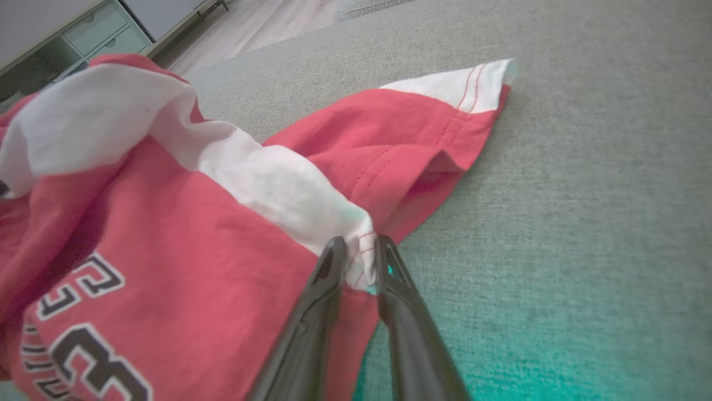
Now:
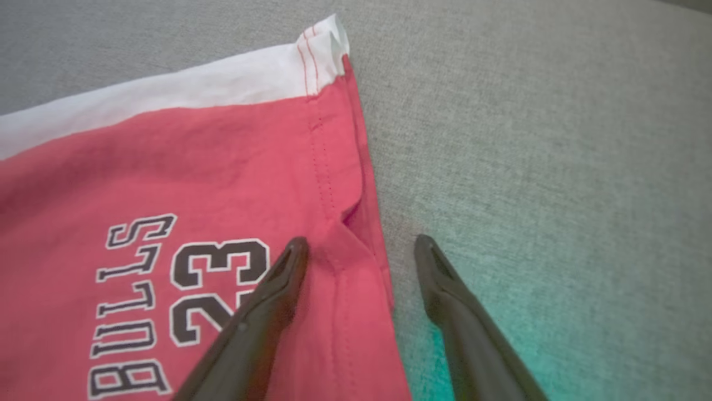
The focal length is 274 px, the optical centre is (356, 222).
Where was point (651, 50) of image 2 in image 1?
out of view
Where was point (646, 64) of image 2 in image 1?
out of view
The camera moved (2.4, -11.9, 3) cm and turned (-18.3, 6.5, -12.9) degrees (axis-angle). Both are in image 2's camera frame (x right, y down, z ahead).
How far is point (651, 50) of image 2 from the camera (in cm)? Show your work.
Match in image 1: out of view, so can't triangulate
Depth ≈ 11.8 cm
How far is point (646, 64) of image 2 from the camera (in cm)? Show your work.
Match in image 1: out of view, so can't triangulate
Depth ≈ 11.5 cm
